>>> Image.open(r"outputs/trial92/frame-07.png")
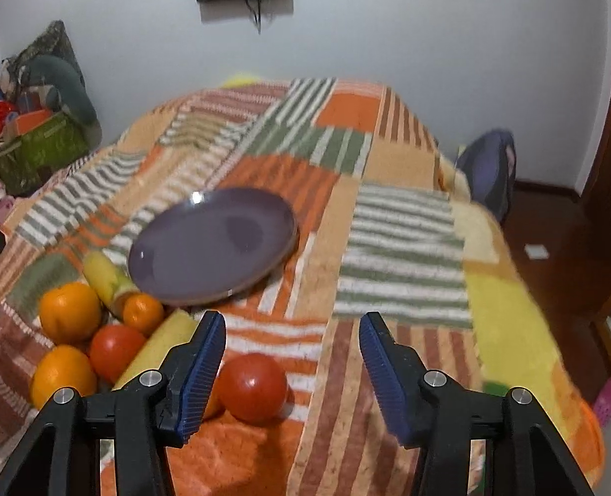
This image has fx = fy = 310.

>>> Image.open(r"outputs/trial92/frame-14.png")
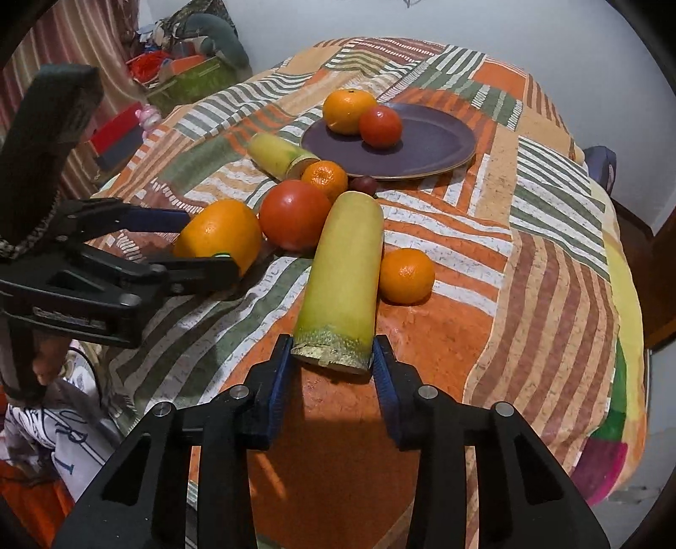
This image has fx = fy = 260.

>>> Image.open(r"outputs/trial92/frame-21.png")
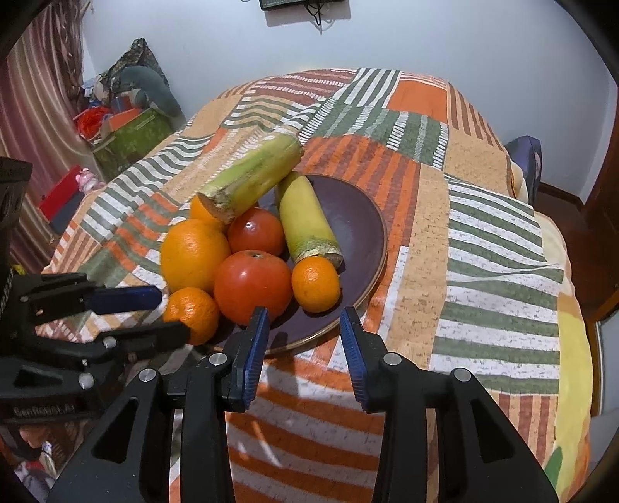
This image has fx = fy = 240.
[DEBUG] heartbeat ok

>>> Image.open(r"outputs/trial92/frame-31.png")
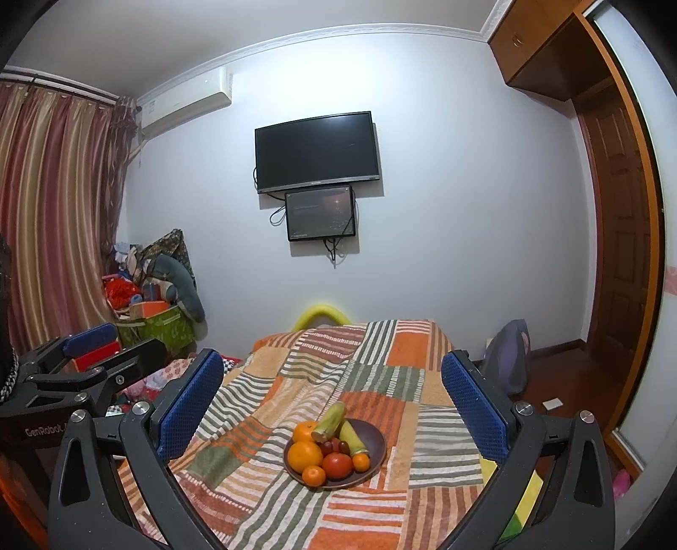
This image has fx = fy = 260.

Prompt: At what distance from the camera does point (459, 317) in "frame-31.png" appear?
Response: 149.9 centimeters

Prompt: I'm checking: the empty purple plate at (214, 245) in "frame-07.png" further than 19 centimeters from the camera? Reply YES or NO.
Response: YES

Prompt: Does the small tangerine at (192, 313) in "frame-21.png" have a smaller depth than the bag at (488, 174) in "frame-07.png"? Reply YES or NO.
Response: YES

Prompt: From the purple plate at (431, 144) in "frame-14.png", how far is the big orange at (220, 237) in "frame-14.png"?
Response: 23.5 centimeters

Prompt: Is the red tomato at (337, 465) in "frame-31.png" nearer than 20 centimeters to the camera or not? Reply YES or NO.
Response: NO

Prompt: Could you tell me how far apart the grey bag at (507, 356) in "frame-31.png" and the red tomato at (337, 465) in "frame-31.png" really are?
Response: 134.8 centimeters

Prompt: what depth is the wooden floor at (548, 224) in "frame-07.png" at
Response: 131.1 centimeters

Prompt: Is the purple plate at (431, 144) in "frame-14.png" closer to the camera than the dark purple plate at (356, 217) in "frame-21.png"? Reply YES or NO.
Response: NO

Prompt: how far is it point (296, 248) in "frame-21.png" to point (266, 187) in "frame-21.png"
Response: 5.6 centimeters

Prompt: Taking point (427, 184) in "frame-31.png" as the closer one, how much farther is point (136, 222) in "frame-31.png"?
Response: 32.2 centimeters

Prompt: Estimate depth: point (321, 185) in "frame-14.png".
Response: 18.6 centimeters

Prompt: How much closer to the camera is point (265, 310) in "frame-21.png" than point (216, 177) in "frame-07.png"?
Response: 33.4 centimeters

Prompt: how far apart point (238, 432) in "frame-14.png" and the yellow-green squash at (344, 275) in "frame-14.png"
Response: 8.2 centimeters

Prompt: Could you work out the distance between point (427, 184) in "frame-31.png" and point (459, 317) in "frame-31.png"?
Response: 83.9 centimeters

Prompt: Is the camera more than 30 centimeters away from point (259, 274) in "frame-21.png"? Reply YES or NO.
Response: NO

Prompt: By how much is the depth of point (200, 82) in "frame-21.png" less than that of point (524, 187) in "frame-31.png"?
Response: 21.7 centimeters

